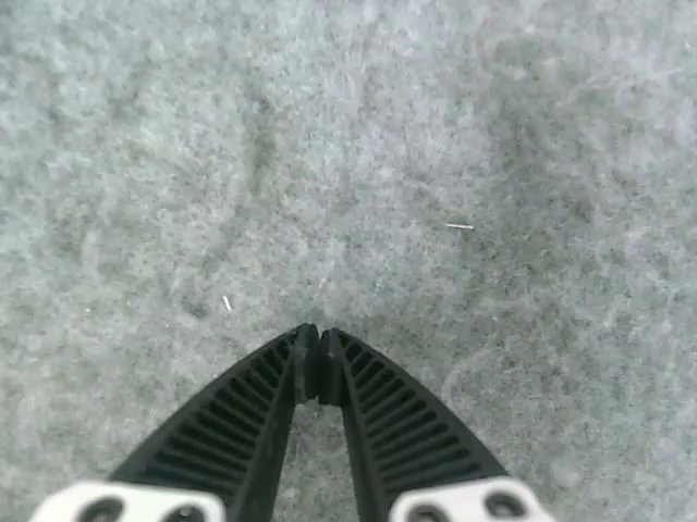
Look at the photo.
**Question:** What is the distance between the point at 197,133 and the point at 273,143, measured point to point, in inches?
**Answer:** 0.8 inches

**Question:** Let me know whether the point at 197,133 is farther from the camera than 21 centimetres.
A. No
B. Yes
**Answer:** A. No

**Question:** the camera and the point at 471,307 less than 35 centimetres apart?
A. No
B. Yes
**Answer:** B. Yes

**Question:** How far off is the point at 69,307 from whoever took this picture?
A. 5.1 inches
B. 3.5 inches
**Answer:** A. 5.1 inches

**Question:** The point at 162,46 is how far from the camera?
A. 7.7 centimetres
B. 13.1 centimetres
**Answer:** B. 13.1 centimetres

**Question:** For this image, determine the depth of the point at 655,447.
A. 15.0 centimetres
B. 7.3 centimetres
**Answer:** A. 15.0 centimetres

